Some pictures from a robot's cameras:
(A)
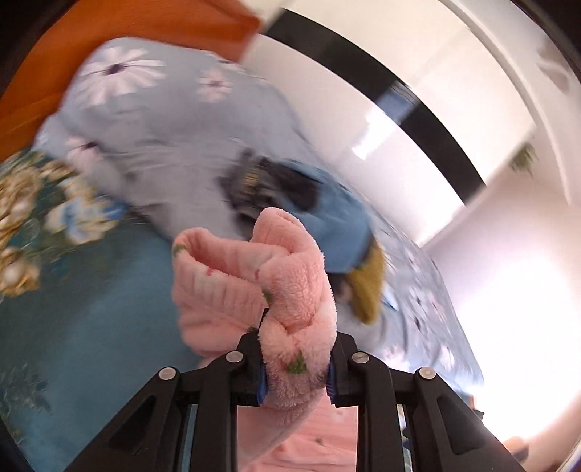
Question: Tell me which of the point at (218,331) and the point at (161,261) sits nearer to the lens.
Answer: point at (218,331)

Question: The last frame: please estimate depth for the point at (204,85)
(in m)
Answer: 0.480

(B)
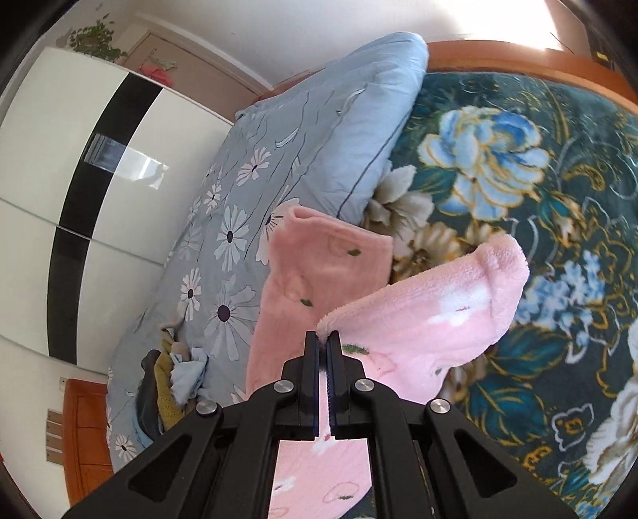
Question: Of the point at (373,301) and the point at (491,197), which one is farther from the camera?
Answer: point at (491,197)

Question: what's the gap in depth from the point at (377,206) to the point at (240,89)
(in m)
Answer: 1.838

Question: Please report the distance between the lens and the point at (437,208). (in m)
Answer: 0.269

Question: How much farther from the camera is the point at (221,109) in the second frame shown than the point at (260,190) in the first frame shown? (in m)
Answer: 1.745

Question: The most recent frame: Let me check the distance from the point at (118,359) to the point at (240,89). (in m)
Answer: 2.924

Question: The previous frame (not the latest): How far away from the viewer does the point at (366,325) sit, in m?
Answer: 0.450

